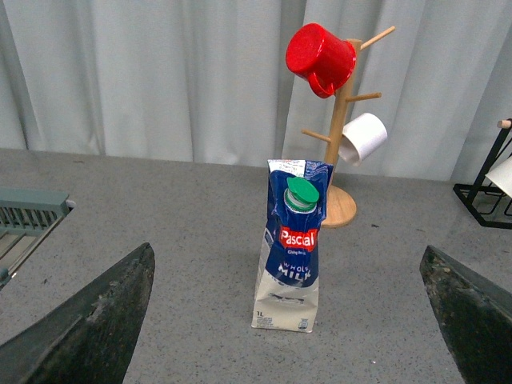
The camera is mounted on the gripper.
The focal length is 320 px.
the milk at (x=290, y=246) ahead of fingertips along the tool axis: 15.0 centimeters
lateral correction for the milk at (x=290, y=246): right
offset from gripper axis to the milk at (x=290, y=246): 2.3 centimeters to the right / 11.4 centimeters down
